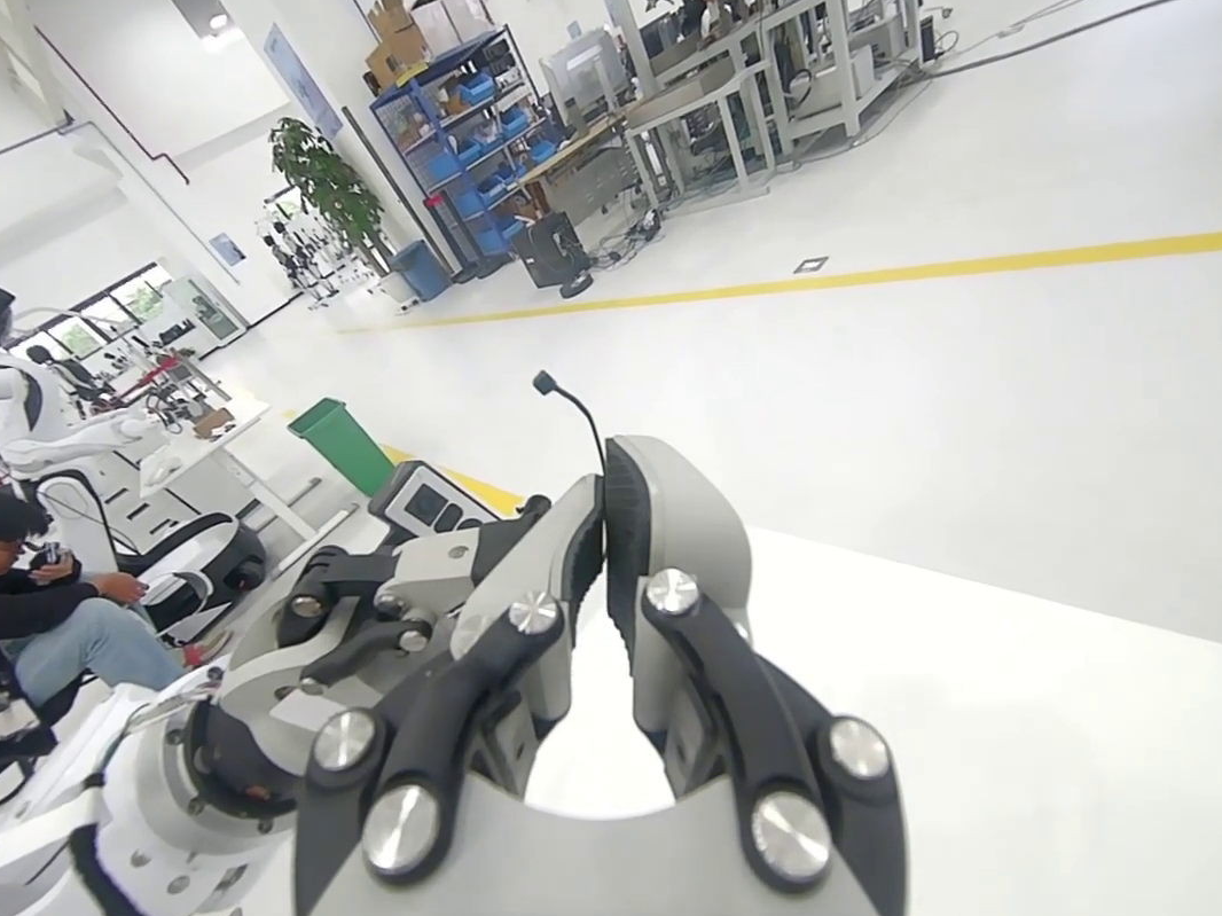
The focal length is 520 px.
Please determine how far apart the plant at pixel (305, 157) and the green bin at pixel (324, 427) are. I need it in meters. Just the number.
3.87
Does the plant at pixel (305, 157) surpass 1 meter in width? Write 1 for yes and 0 for no.
0
The plant at pixel (305, 157) or the green bin, which one's closer?
green bin
